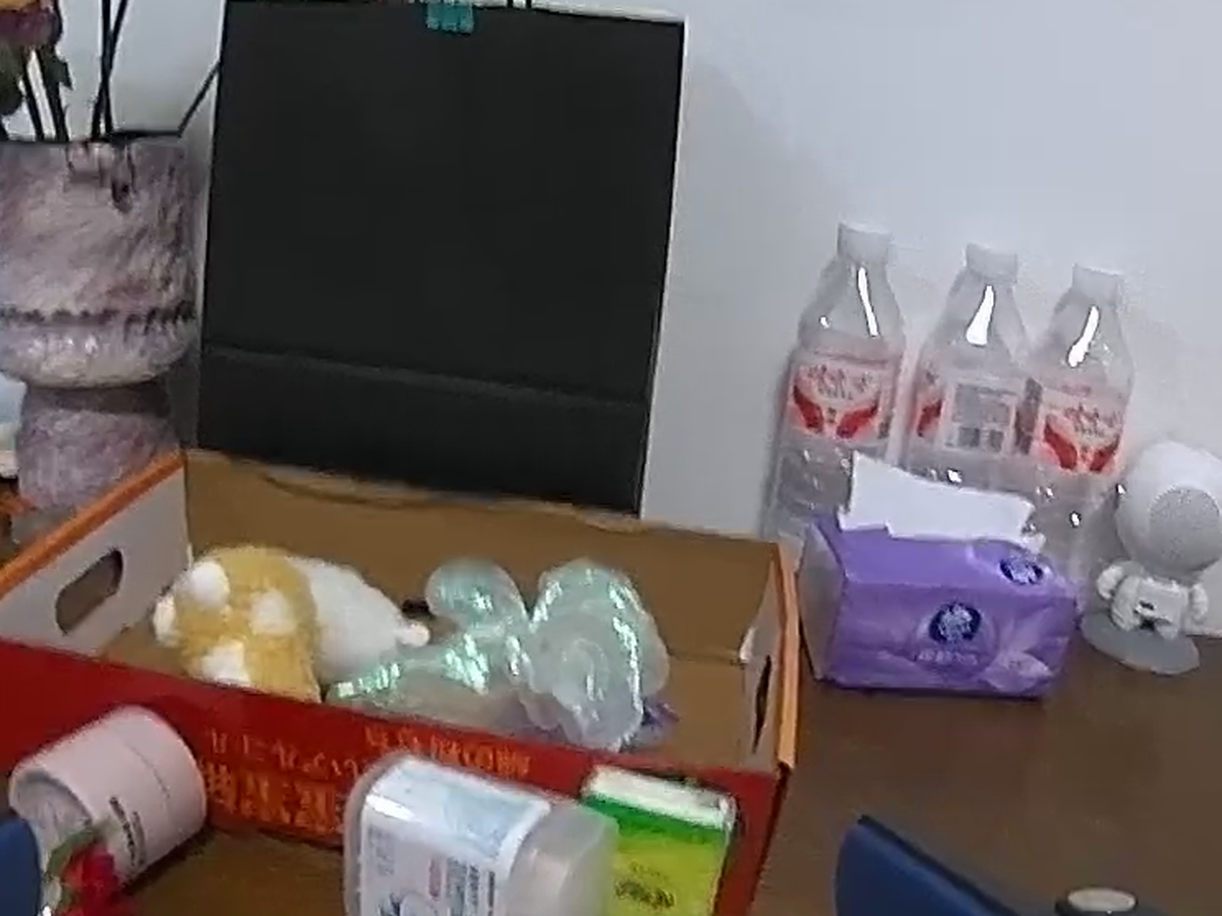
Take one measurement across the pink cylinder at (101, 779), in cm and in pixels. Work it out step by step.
Actual size: about 5.6 cm
Opposite edges: (73, 732), (154, 866)
Size in pixels = sqrt((154 - 73)^2 + (866 - 732)^2) = 157 px
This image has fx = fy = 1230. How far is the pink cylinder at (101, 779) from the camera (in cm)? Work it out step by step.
Depth = focal length * actual size / size in pixels = 1230 * 5.6 / 157 = 43.9 cm
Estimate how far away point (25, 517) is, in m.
0.74
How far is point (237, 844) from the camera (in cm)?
46.4
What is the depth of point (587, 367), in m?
0.64
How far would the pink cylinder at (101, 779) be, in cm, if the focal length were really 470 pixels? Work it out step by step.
Depth = focal length * actual size / size in pixels = 470 * 5.6 / 157 = 16.8 cm
